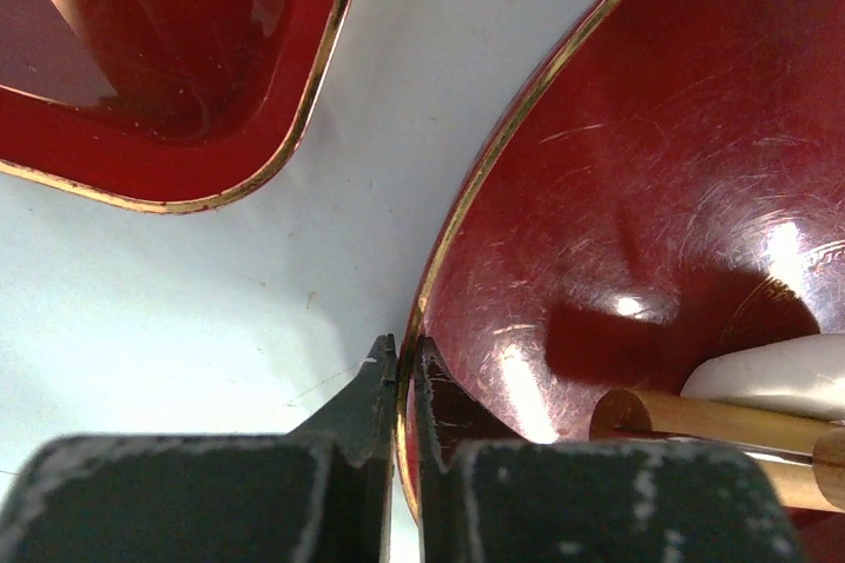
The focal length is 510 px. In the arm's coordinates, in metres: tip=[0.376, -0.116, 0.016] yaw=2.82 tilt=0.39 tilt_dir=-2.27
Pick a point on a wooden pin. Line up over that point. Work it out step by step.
Wooden pin: pixel (724, 421)
Spot straight below the gripper: (406, 339)
Gap right in the image ≈ 0.085 m
Gap up in the image ≈ -0.013 m
Image right, in the arm's axes = (cos(yaw), sin(yaw)) = (cos(2.82), sin(2.82)) = (-0.949, 0.316)
Image up, in the arm's axes = (-sin(yaw), cos(yaw)) = (-0.316, -0.949)
Move = gap right × image right + gap up × image up = 0.085 × (-0.949, 0.316) + (-0.013) × (-0.316, -0.949) = (-0.077, 0.039) m
New position = tip + move = (0.376, -0.116) + (-0.077, 0.039) = (0.299, -0.077) m
Distance to move = √((-0.077)² + 0.039²) = 0.086 m
Lined up before the move (within 0.02 m)? 0.086 ≥ 0.02, so no
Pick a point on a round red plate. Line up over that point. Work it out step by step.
Round red plate: pixel (665, 153)
Spot straight below the gripper: (406, 339)
Gap right in the image ≈ 0.072 m
Gap up in the image ≈ 0.053 m
Image right, in the arm's axes = (cos(yaw), sin(yaw)) = (cos(2.82), sin(2.82)) = (-0.949, 0.316)
Image up, in the arm's axes = (-sin(yaw), cos(yaw)) = (-0.316, -0.949)
Move = gap right × image right + gap up × image up = 0.072 × (-0.949, 0.316) + 0.053 × (-0.316, -0.949) = (-0.085, -0.028) m
New position = tip + move = (0.376, -0.116) + (-0.085, -0.028) = (0.291, -0.144) m
Distance to move = √((-0.085)² + (-0.028)²) = 0.089 m
Lined up before the move (within 0.02 m)? 0.089 ≥ 0.02, so no
